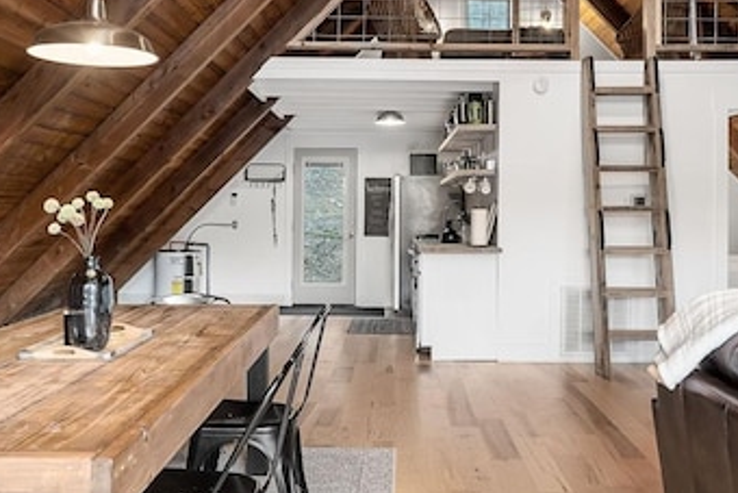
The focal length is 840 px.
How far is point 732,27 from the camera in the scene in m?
7.52

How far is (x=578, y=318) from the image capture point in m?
6.43

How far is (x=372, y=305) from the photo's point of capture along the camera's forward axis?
1042 cm

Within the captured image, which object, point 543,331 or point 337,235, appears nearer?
point 543,331

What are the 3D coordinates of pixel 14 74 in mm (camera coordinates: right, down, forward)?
(-1419, -683, 3495)

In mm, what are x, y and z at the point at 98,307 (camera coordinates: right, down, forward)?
(-757, 173, 2405)

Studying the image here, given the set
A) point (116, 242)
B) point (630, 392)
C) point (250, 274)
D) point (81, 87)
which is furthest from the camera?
point (250, 274)

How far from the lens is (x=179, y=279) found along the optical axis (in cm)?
902

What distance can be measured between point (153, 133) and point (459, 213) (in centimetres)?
414

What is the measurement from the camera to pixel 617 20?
29.5ft

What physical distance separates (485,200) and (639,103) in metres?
1.73

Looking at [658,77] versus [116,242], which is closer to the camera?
[658,77]

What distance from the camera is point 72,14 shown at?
3590 millimetres

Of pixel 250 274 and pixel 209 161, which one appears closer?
pixel 209 161

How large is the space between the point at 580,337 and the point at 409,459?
301cm

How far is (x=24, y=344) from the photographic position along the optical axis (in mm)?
2635

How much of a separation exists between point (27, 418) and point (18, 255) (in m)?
4.02

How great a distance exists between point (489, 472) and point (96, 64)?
2.25 m

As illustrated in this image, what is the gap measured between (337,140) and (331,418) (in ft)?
20.5

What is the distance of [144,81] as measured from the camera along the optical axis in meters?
4.56

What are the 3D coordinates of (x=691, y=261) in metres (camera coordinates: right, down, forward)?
(2.48, 0.12, 6.40)

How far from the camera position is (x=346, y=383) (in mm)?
5562

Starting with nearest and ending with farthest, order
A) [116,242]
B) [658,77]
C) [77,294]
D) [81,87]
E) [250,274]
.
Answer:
1. [77,294]
2. [81,87]
3. [658,77]
4. [116,242]
5. [250,274]
